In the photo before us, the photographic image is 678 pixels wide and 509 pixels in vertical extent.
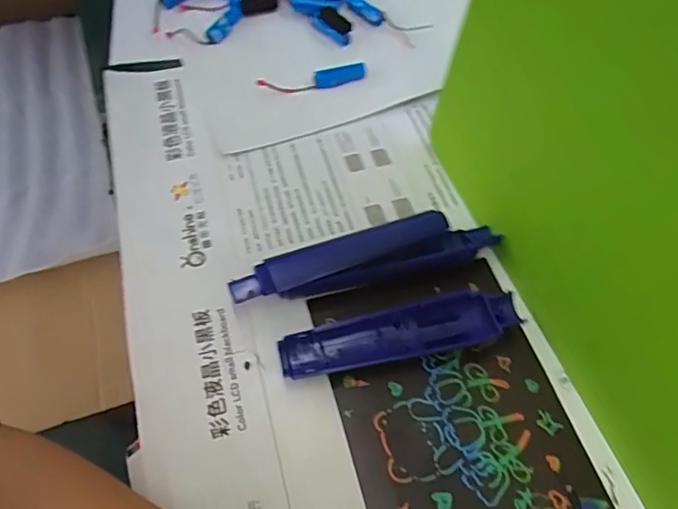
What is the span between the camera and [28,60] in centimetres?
69.3

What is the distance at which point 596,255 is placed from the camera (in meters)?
0.56

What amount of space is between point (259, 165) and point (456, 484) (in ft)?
0.95

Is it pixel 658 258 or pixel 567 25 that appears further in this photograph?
pixel 658 258

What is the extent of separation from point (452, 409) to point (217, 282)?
19.1 centimetres

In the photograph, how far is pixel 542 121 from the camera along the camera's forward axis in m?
0.45

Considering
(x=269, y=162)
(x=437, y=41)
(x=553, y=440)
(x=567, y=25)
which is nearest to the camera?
(x=553, y=440)

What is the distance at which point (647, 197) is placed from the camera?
1.720 ft

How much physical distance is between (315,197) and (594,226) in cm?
29.4

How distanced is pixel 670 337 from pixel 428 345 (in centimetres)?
37.0

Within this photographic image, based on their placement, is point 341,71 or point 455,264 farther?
point 341,71

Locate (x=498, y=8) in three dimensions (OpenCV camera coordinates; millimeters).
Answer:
(105, -162, 354)

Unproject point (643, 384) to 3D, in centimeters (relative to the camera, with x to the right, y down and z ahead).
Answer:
(34.0, 14.4, 59.9)

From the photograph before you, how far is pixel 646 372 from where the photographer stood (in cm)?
59.7

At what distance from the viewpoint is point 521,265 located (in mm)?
562

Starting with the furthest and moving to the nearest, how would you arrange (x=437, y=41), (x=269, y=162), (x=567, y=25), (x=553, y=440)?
1. (x=437, y=41)
2. (x=269, y=162)
3. (x=567, y=25)
4. (x=553, y=440)

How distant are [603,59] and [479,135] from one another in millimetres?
108

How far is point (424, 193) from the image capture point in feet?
1.48

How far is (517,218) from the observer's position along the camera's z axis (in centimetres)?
52.9

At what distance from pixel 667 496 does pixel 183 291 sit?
573 millimetres

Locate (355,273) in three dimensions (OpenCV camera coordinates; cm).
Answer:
(1.2, 1.4, 38.8)

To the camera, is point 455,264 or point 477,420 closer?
point 477,420

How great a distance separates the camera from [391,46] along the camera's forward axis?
20.42 inches
